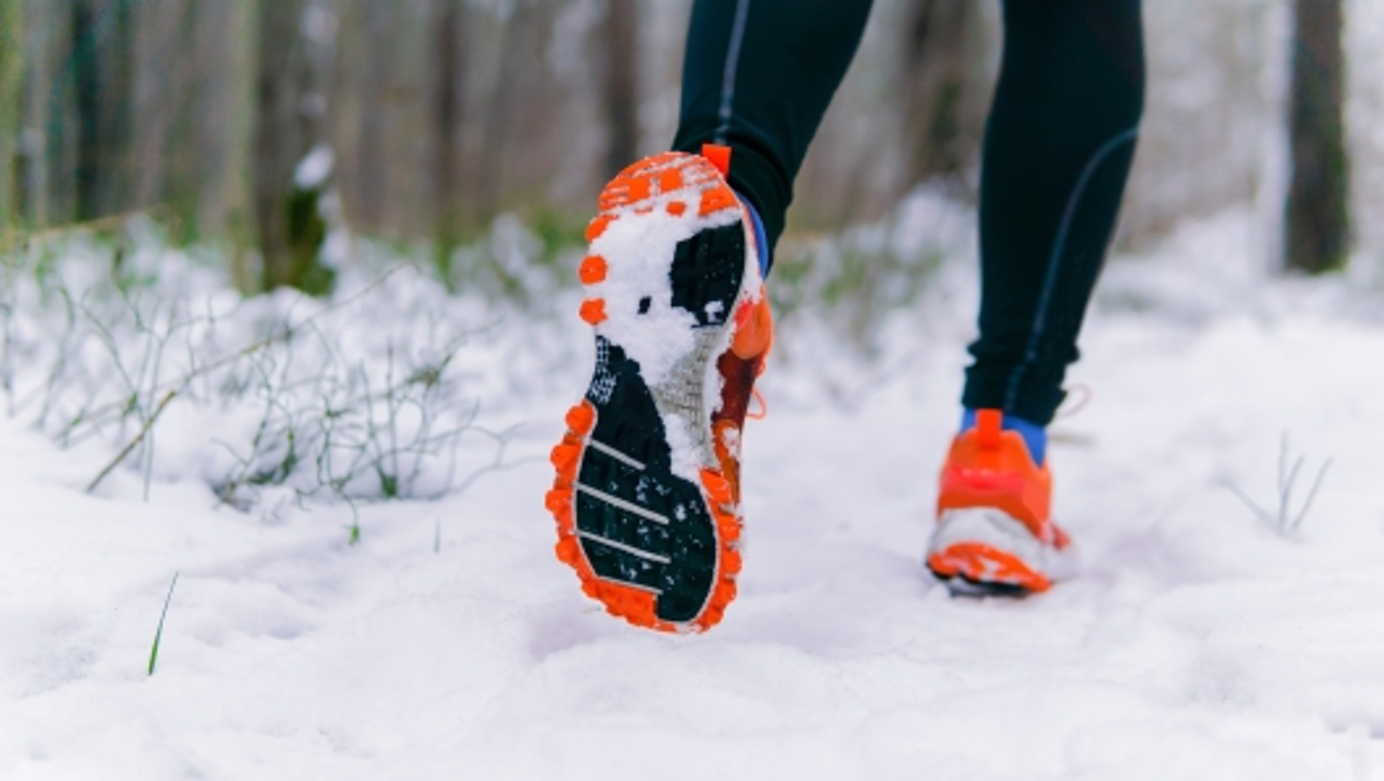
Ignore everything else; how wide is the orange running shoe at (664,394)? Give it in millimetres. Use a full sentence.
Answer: A grasp on the orange running shoe at (664,394) requires a jaw opening of about 94 mm.
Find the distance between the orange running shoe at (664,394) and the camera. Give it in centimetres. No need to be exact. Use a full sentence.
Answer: The estimated depth of the orange running shoe at (664,394) from the camera is 73 cm.
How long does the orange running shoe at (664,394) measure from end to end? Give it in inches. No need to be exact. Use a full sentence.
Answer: The longest measurement of the orange running shoe at (664,394) is around 11 in.
